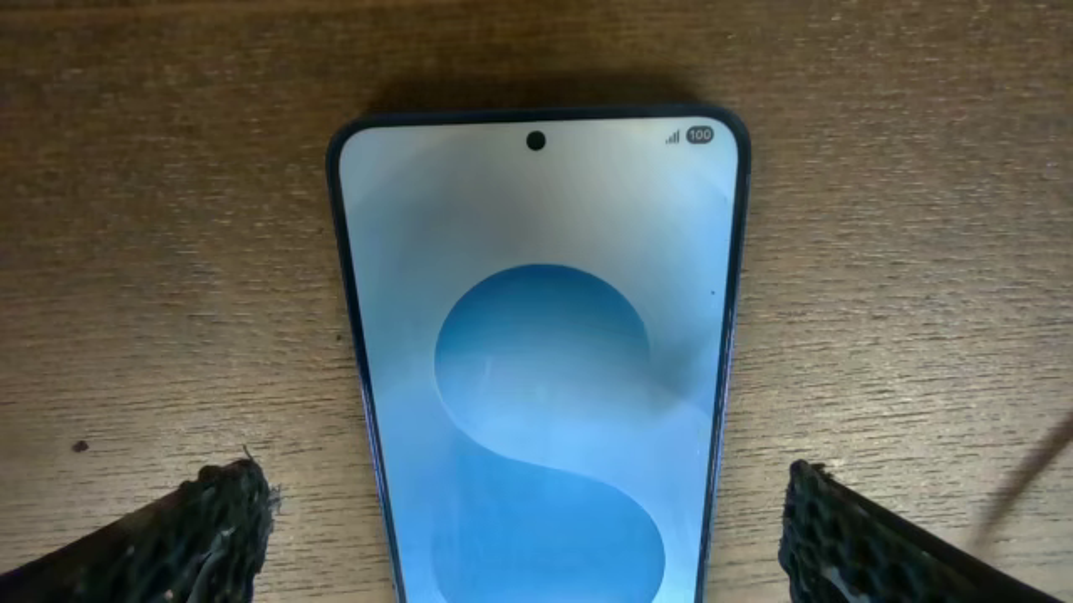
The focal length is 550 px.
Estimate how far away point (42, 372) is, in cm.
12.2
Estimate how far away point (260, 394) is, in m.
0.124
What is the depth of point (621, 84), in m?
0.102
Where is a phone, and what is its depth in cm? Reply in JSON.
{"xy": [542, 225], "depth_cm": 10.1}
